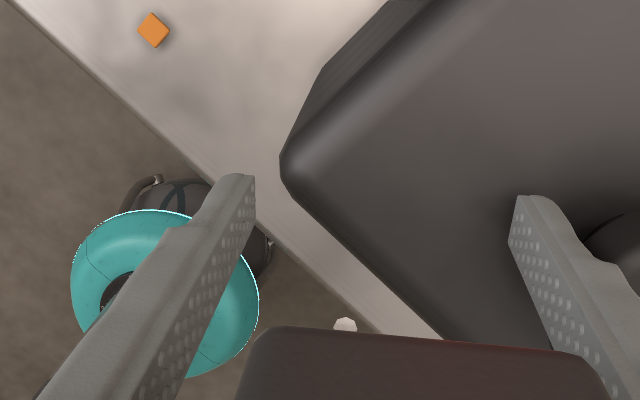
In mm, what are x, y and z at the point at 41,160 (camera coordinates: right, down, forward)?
(-682, -97, 1317)

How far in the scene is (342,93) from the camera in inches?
6.75

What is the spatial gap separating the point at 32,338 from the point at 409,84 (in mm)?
1676

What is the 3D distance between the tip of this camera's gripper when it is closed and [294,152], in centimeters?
3.4

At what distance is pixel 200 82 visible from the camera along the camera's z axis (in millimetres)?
347

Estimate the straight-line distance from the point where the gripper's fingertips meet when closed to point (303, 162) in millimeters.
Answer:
29

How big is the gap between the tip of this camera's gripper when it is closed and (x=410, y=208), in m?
0.012

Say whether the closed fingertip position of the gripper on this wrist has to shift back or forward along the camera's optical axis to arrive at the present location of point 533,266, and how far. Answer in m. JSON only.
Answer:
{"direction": "back", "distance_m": 0.026}

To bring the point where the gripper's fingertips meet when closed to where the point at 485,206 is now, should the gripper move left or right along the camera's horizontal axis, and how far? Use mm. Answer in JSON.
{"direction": "right", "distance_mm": 34}

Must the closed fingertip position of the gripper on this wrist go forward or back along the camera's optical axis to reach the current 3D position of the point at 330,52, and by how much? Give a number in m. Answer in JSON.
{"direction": "forward", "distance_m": 0.165}

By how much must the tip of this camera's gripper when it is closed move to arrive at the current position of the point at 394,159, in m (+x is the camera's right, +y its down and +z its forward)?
(0.004, -0.015, 0.001)

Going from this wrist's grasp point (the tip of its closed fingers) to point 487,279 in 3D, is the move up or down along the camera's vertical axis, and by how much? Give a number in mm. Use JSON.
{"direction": "down", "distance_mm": 24}

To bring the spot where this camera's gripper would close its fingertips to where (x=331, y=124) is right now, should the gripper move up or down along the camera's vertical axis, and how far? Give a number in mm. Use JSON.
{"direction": "up", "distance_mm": 27}

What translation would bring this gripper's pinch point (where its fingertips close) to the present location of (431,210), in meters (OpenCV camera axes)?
(0.017, 0.001, 0.007)

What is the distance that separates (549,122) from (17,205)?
4.839 ft

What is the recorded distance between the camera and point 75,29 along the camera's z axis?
340mm

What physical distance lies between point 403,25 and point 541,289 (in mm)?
88

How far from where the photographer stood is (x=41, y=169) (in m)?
1.327

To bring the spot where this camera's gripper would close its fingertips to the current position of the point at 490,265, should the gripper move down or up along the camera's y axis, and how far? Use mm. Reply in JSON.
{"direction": "down", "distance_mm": 19}

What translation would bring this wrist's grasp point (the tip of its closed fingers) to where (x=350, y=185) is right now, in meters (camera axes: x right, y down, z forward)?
(-0.009, -0.007, 0.006)
